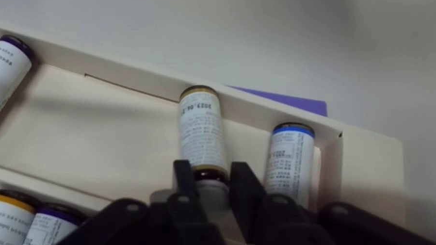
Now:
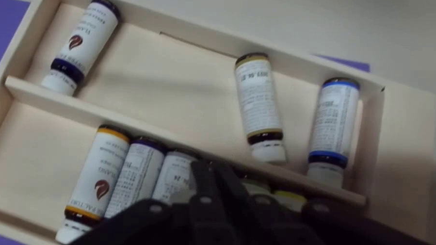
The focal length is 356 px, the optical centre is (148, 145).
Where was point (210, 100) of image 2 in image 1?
[143, 153]
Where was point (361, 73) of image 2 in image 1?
[315, 117]
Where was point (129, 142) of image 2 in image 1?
[32, 211]
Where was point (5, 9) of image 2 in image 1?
out of view
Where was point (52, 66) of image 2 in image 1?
out of view
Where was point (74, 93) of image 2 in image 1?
out of view
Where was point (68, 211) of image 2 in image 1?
out of view
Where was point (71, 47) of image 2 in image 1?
out of view
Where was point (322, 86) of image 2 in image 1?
[272, 132]
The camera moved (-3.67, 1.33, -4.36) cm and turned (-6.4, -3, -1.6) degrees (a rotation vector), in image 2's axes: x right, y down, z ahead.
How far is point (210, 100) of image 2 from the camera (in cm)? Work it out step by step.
Same point in image 1: (143, 153)
Lens distortion: small
Without the rotation = (143, 153) rotated by (6.4, 3, 1.6) degrees = (162, 113)
Parallax in x = 162 − 210 = -48 px
Pixels from centre = 162 − 148 = 14 px
Depth = (focal length × move right − pixels from centre × move ahead) / parallax = (356 × (-3.67) − 14 × (-4.36)) / (-48) = (-1306.52 − (-61.04)) / (-48) = -1245.48 / (-48) = 25.9 cm
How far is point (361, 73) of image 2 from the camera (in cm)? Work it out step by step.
Same point in image 1: (315, 117)
Lens distortion: small
Without the rotation = (315, 117) rotated by (6.4, 3, 1.6) degrees = (342, 80)
Parallax in x = 342 − 361 = -19 px
Pixels from centre = 342 − 148 = 194 px
Depth = (focal length × move right − pixels from centre × move ahead) / parallax = (356 × (-3.67) − 194 × (-4.36)) / (-19) = (-1306.52 − (-845.84)) / (-19) = -460.68 / (-19) = 24.2 cm
